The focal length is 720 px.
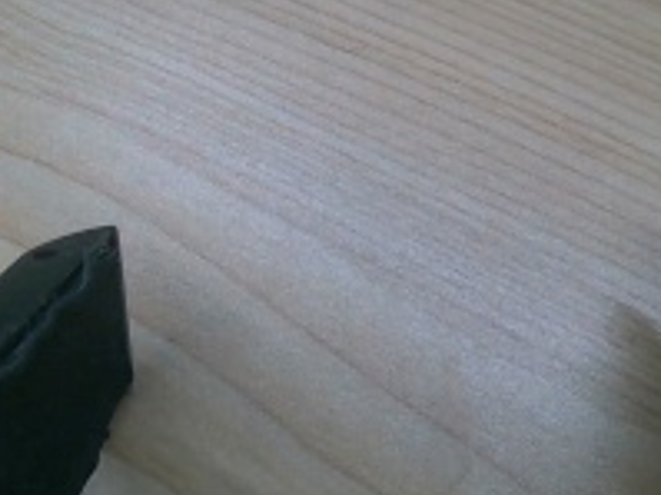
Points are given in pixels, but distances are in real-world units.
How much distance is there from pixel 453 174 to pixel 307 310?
0.109 ft

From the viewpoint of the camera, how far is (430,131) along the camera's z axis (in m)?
0.122

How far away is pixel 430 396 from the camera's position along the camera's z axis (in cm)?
10.2

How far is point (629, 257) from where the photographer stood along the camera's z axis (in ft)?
0.364

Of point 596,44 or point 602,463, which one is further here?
point 596,44

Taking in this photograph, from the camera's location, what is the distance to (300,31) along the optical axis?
0.132 meters

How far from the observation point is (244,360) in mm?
105

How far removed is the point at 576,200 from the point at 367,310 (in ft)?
0.127

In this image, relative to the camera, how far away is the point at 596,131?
0.397 feet

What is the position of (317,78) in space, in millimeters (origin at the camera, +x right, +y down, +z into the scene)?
(-2, -30, 127)

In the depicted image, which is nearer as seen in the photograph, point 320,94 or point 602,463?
point 602,463

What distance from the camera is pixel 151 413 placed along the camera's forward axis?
102mm

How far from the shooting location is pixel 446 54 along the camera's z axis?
129 mm

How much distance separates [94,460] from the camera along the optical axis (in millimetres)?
83

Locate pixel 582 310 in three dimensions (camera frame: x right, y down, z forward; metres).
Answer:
(0.038, 0.009, 0.107)

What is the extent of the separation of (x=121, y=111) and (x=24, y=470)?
0.074m

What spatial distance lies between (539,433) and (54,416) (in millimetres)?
63

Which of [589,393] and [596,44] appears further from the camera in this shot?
[596,44]

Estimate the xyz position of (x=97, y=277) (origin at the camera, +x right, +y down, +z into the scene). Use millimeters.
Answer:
(-25, 3, 80)

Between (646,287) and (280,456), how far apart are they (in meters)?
0.060

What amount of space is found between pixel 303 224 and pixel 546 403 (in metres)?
0.045
